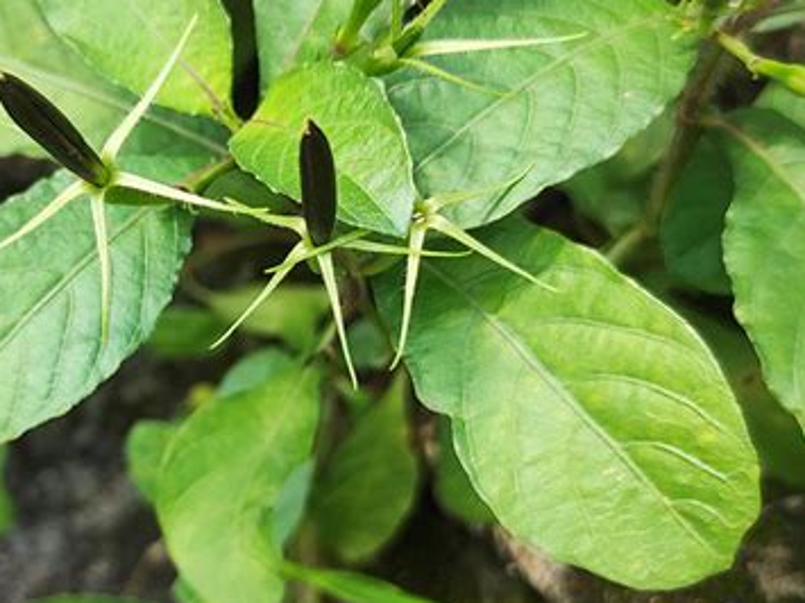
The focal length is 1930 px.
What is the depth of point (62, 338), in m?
0.237
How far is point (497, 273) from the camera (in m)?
0.243
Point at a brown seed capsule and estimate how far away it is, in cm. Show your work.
Location: (318, 184)
Opposite edges: (311, 119), (320, 245)
Size in the image = √((320 - 311)² + (245 - 119)²) = 126 px
True size ≈ 1.4 cm
Depth = focal length × true size / size in the image = 1930 × 1.4 / 126 = 21.4 cm
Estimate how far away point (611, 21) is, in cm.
24.1
